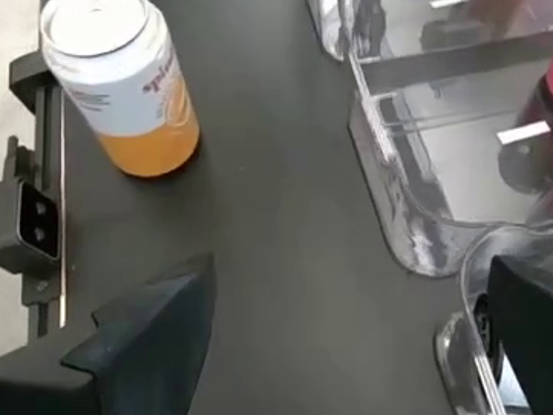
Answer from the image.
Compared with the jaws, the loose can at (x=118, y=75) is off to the left.
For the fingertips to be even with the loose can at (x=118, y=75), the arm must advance 16 centimeters.
